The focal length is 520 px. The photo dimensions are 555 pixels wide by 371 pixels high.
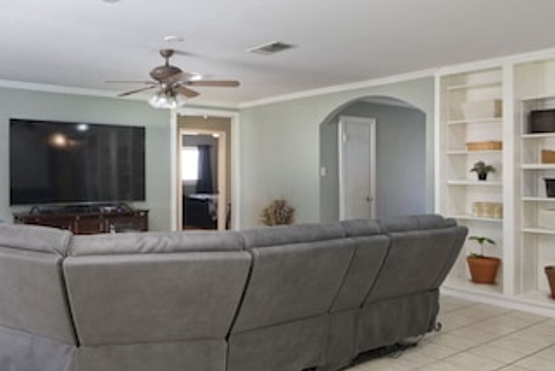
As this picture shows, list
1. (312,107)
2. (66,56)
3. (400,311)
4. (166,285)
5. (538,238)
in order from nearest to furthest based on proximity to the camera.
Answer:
1. (166,285)
2. (400,311)
3. (66,56)
4. (538,238)
5. (312,107)

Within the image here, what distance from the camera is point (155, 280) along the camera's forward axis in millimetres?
2427

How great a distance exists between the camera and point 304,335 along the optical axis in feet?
10.4

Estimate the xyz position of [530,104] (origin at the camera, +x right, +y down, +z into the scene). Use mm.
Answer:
(2419, -811, 5538)

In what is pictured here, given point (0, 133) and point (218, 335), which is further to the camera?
point (0, 133)

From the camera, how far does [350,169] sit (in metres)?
7.71

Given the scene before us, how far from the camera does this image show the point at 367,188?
8.01m

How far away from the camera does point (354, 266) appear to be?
3236 mm

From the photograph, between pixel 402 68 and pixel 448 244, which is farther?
pixel 402 68

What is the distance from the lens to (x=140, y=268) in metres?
2.38

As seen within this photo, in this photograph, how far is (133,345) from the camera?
101 inches

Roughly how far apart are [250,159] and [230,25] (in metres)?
4.37

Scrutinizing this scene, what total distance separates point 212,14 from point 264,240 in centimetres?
175

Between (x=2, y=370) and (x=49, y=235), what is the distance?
3.26ft

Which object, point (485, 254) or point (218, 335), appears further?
point (485, 254)

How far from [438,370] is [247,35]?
2.77 meters

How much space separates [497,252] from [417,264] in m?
2.58

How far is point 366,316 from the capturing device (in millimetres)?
3614

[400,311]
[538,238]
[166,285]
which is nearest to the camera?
[166,285]

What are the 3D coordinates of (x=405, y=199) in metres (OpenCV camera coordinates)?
(1.96, 0.20, 8.67)

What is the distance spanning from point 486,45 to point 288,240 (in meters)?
3.08

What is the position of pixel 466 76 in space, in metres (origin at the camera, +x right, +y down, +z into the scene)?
(1.94, -1.16, 5.83)

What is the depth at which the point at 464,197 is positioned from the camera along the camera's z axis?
6.09 meters
